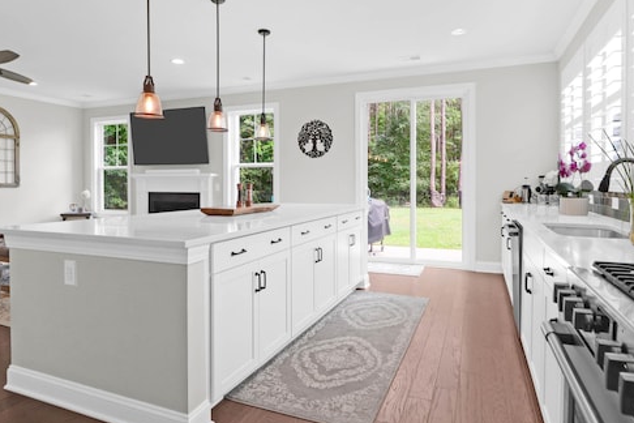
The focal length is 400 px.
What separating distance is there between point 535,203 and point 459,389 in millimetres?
2931

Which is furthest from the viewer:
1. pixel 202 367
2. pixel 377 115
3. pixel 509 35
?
pixel 377 115

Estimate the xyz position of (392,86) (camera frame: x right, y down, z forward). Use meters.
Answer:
(1.03, -1.71, 5.34)

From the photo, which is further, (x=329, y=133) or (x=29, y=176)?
(x=29, y=176)

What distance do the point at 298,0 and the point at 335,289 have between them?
8.07 ft

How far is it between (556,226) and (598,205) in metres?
1.06

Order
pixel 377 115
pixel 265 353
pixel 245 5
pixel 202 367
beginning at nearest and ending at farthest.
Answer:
pixel 202 367, pixel 265 353, pixel 245 5, pixel 377 115

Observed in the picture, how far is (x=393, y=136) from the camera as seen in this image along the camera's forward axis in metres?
5.46

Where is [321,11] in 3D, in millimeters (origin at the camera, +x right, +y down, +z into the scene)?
(42, -1777, 3439)

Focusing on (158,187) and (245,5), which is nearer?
(245,5)

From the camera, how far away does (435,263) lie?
532 centimetres

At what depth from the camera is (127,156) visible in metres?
7.44

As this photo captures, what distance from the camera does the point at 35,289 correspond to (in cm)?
216

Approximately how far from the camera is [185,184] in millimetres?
6800

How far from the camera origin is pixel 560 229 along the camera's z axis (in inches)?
94.9

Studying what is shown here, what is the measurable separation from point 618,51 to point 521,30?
58.5 inches

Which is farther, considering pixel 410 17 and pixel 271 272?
pixel 410 17

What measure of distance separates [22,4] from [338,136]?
12.1ft

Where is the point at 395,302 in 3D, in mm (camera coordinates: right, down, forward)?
(744, 842, 3799)

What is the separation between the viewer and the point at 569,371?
905 mm

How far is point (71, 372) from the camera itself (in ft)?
6.93

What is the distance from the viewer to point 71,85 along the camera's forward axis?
622 centimetres

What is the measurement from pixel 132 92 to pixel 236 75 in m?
2.23
